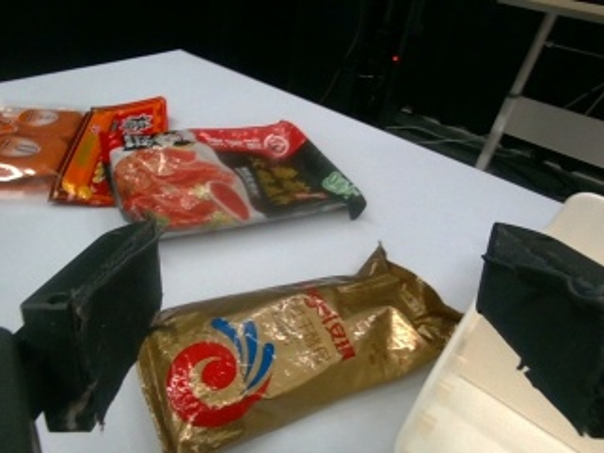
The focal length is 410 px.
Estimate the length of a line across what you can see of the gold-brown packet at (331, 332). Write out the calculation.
Physical size ≈ 18.1 cm
Endpoints: (146, 394), (438, 297)
Size in pixels = sqrt((438 - 146)^2 + (394 - 297)^2) = 308 px
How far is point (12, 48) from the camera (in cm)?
105.0
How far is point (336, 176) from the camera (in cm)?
37.4
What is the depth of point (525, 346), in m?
0.08
